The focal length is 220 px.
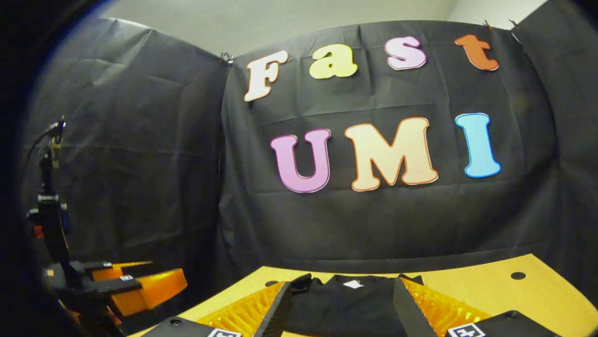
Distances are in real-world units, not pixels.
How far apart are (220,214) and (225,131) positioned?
519 millimetres

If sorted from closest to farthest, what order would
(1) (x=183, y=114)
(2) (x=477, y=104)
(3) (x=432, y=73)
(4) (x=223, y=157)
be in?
(2) (x=477, y=104) < (3) (x=432, y=73) < (1) (x=183, y=114) < (4) (x=223, y=157)

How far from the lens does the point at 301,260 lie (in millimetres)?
959

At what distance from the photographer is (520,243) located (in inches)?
20.85

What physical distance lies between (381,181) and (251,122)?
732 mm

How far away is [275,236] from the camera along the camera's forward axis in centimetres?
102.2

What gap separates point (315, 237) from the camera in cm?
93.9

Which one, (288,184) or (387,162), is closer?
(387,162)

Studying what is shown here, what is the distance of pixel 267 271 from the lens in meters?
0.789

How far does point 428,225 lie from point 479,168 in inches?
13.51

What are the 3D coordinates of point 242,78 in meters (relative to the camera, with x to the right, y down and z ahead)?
(-0.360, -0.629, 1.217)

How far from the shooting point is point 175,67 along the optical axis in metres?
0.896

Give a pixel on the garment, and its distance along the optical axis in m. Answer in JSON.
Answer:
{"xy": [347, 311], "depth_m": 0.398}

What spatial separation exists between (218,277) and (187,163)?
704mm

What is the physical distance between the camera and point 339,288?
1.745 feet

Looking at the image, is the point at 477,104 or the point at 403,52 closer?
the point at 477,104

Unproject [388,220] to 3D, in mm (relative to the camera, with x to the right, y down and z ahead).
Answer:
(358, 230, 815)

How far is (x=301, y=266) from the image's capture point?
37.66 inches
